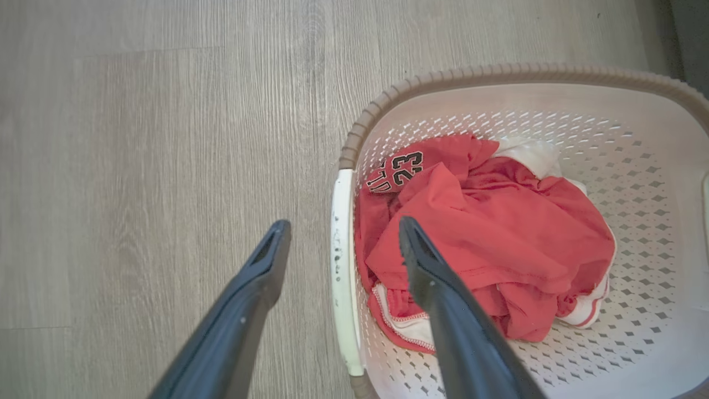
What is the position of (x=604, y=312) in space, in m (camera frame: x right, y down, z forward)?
(0.251, 0.123, 0.257)

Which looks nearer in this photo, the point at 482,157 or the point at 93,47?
the point at 482,157

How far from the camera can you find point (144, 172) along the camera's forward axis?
31.5cm

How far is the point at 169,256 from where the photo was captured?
30.2 cm

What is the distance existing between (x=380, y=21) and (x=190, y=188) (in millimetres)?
327

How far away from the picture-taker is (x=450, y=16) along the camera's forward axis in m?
0.374

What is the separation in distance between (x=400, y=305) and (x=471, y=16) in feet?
1.297

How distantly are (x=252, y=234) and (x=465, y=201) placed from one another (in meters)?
0.229

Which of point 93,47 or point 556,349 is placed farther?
point 93,47

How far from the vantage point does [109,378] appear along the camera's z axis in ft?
0.933

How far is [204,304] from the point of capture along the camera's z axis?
29.6cm

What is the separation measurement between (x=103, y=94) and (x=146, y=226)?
0.187 metres

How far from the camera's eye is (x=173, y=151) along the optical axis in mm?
322

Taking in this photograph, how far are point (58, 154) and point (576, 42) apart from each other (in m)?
0.718

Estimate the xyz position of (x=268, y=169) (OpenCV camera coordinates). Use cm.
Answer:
(-10.1, -2.4, 32.7)

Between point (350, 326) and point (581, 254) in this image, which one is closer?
point (350, 326)

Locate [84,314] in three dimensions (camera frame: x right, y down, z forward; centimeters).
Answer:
(-30.3, 14.2, 29.0)

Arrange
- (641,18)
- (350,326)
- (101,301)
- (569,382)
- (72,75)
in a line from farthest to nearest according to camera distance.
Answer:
1. (641,18)
2. (72,75)
3. (101,301)
4. (569,382)
5. (350,326)

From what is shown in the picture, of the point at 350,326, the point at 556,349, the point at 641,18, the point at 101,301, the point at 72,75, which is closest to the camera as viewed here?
the point at 350,326

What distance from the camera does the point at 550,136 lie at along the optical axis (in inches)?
10.60

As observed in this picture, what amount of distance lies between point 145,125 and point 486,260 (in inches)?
16.21

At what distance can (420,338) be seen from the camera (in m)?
0.251

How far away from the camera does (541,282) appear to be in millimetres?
234
